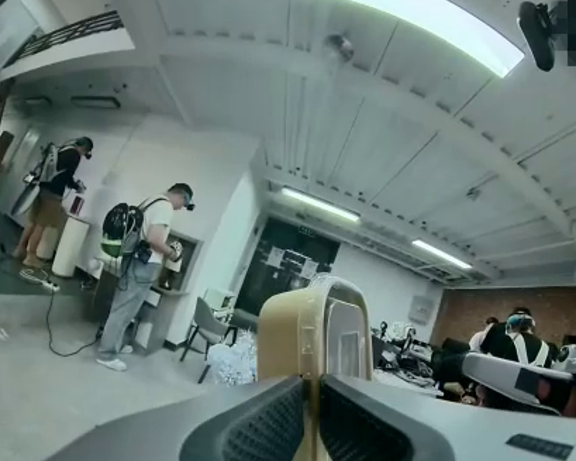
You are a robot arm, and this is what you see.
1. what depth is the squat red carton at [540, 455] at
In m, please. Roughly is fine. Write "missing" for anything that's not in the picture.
missing
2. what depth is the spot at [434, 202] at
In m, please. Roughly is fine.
About 2.9 m.
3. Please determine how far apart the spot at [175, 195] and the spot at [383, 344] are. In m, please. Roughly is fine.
About 2.3 m.
